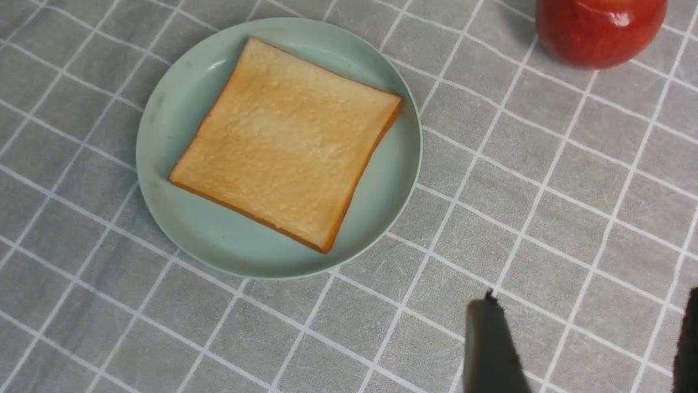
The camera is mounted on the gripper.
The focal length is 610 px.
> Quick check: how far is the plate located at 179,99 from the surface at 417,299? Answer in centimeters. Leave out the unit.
21.2
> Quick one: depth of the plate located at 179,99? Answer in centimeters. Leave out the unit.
42.4
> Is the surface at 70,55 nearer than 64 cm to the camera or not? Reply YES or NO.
YES
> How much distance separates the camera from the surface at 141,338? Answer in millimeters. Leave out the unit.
379
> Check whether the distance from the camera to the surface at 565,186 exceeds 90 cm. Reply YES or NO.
NO
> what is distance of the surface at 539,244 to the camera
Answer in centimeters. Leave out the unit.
39.4
